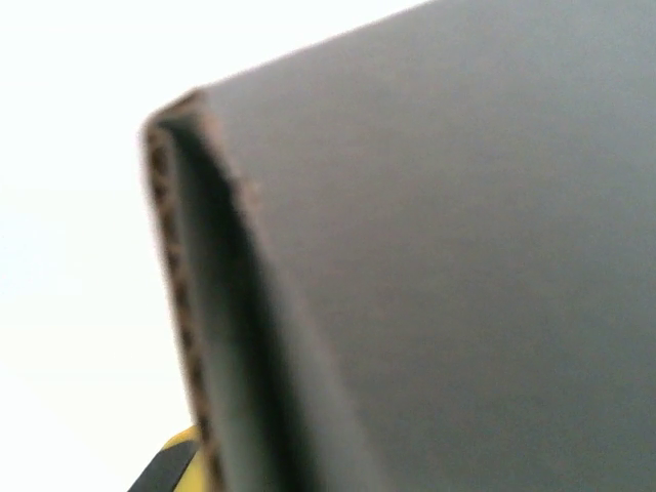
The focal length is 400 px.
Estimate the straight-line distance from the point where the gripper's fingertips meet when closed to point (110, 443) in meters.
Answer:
0.128

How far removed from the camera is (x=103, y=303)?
18.0cm

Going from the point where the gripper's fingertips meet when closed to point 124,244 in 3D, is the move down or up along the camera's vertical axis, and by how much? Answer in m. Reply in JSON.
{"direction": "up", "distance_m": 0.035}

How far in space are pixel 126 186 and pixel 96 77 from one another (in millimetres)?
60

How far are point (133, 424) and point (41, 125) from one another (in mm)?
144

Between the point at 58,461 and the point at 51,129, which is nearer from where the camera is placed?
the point at 58,461

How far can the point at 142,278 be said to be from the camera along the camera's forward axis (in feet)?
0.619

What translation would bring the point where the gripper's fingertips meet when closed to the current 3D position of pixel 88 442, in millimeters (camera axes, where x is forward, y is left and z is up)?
(72, 100, -47)

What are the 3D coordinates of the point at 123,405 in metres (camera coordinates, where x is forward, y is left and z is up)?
(0.173, 0.087, -0.069)

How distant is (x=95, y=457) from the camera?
164 millimetres

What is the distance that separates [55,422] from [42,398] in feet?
0.037

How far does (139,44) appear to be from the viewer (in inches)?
8.54

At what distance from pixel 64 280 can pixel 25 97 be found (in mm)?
90

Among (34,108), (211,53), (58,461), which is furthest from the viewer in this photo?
(211,53)

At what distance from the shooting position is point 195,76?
0.740 ft

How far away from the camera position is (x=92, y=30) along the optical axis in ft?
0.684

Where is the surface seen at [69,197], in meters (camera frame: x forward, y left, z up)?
(0.185, 0.119, 0.023)

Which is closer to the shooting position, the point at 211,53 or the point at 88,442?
the point at 88,442

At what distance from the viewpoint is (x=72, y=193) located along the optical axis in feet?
0.609

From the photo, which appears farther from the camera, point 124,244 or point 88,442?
point 124,244

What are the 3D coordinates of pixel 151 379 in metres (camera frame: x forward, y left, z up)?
(0.179, 0.078, -0.060)

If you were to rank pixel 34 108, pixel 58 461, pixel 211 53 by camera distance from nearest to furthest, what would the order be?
pixel 58 461
pixel 34 108
pixel 211 53

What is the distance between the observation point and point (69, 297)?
0.574 feet

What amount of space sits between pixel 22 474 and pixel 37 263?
0.272 feet

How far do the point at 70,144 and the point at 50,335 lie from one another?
9.0cm

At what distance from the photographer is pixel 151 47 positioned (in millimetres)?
219
